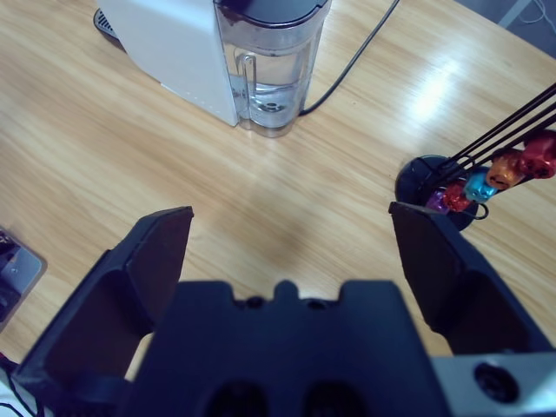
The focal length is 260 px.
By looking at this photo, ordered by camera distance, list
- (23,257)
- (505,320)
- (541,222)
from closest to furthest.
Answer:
(505,320) < (23,257) < (541,222)

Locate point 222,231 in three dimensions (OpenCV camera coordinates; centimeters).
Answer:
(-7.8, 1.3, 32.2)

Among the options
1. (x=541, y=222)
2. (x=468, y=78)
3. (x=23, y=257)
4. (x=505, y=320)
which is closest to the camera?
(x=505, y=320)

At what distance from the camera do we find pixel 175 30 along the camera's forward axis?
23.9 centimetres

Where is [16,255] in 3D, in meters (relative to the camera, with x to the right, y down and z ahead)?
(-0.314, 0.041, 0.293)

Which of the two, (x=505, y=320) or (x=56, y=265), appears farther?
(x=56, y=265)

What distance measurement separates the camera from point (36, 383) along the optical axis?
0.05 metres

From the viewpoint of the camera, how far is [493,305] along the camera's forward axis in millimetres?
65

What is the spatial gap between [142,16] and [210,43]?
87mm

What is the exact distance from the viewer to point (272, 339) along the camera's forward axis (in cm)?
4.7

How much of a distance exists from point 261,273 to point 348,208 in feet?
0.46

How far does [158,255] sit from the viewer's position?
3.44 inches

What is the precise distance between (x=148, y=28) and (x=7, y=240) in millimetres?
285

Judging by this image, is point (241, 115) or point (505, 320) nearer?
point (505, 320)

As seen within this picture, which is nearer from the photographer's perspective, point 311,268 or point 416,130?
point 311,268

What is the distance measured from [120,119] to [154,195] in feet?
0.40

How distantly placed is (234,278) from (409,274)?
0.24 metres

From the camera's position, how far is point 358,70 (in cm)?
38.7

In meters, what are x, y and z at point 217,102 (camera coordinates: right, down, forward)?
(-0.083, -0.145, 0.318)

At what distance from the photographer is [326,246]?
1.067 feet

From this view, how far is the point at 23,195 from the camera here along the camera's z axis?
1.044 ft

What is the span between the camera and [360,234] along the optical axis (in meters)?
0.33

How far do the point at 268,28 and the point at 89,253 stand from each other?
12.17 inches
